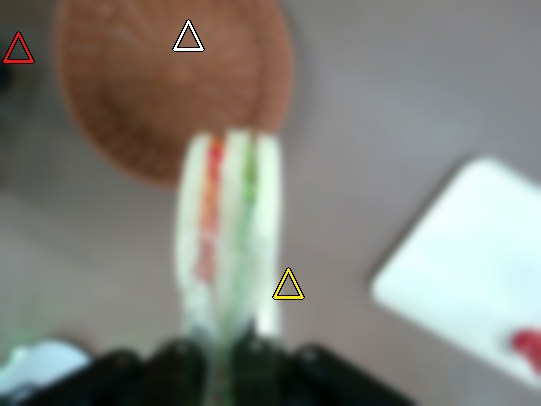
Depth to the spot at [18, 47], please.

449 mm

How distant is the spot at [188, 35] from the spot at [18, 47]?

245 mm

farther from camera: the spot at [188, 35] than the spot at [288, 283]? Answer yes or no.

no

